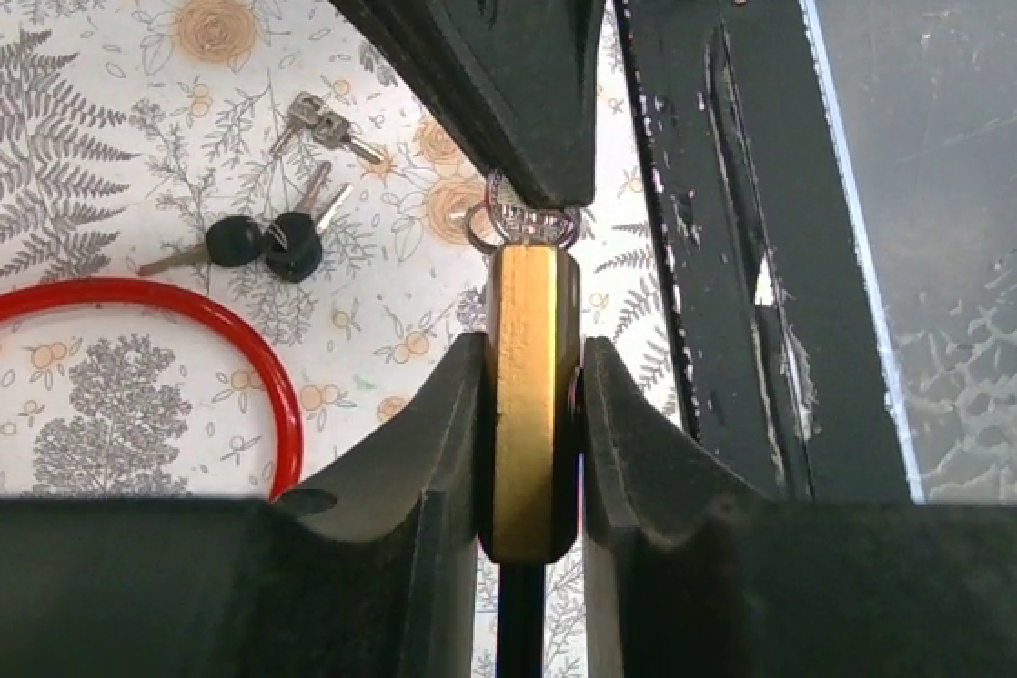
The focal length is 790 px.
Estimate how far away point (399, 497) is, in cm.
7.5
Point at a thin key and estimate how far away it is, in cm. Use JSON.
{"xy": [235, 237], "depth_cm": 40.9}
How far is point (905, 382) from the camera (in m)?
0.459
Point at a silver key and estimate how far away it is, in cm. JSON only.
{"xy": [332, 131], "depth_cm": 43.1}
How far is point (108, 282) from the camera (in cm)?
38.8
